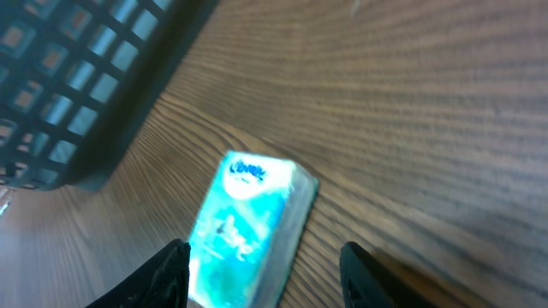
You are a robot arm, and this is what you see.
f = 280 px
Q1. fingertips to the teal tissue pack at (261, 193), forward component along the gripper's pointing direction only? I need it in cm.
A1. About 3.6 cm, forward only.

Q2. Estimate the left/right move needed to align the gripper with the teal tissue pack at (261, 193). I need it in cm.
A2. Maybe 0.5 cm to the left.

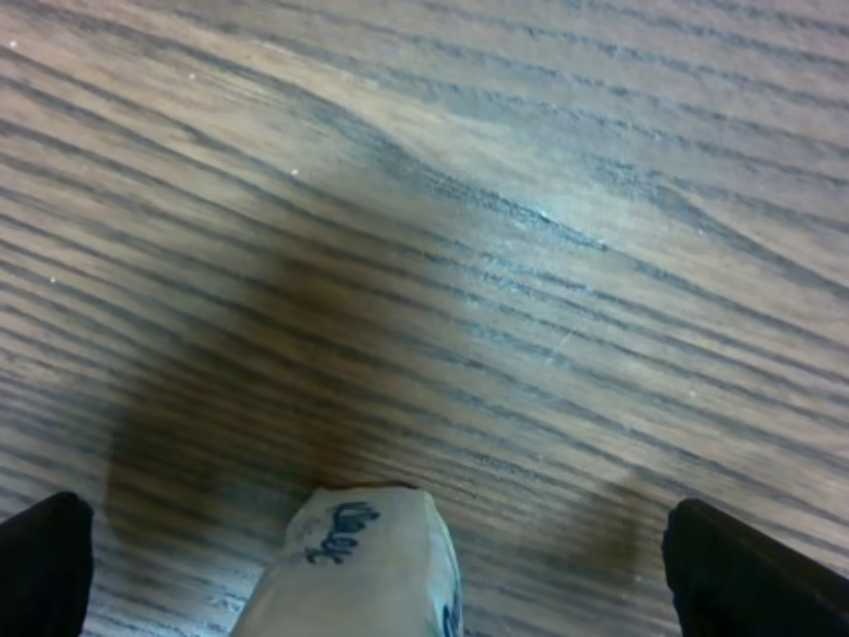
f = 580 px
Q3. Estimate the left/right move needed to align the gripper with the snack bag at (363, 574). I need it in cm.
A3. Maybe 0.4 cm to the left.

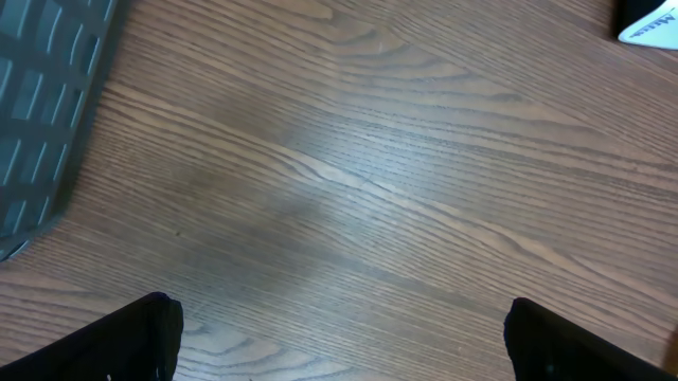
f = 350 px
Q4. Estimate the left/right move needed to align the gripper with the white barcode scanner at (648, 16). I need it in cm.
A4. Maybe 25.7 cm to the right.

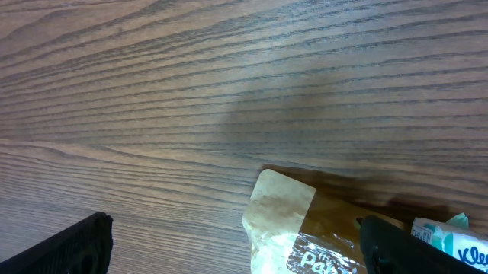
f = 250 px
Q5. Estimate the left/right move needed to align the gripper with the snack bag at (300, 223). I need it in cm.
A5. Maybe 4.1 cm to the right.

